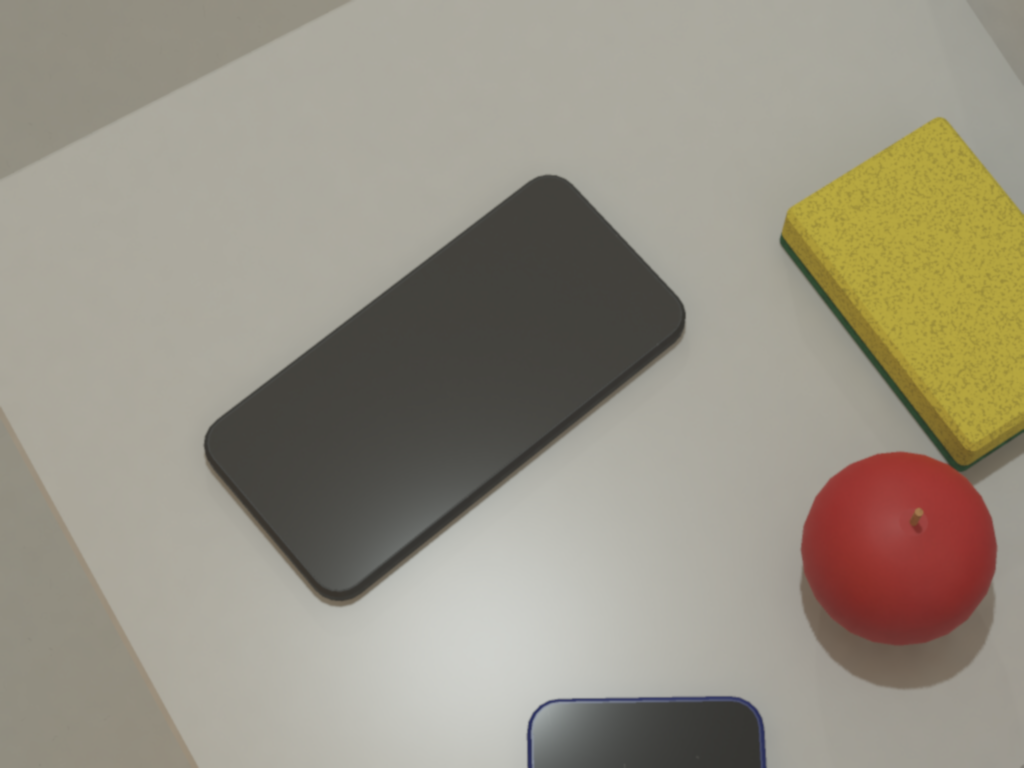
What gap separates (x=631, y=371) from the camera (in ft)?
2.572

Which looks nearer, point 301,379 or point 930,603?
point 930,603

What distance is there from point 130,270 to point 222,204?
40 mm

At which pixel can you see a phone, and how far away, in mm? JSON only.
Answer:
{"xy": [443, 386], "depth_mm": 780}

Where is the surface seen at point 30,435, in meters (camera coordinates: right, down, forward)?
(-0.162, 0.017, 0.782)

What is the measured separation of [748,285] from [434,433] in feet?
0.401

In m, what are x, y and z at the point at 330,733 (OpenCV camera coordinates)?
(-0.058, 0.112, 0.747)

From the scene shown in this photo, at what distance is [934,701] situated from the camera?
2.467 ft

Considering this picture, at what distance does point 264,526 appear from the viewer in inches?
30.09

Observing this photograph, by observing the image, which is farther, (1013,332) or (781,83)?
(781,83)

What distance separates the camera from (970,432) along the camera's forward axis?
29.85 inches

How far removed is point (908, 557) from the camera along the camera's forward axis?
711mm

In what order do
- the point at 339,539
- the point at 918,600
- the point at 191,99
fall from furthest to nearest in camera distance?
the point at 191,99
the point at 339,539
the point at 918,600

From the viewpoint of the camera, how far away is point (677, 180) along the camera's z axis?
817mm

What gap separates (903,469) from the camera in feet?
2.378

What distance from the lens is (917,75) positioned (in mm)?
832

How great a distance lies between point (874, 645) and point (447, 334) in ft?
0.577

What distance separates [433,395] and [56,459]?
128 mm
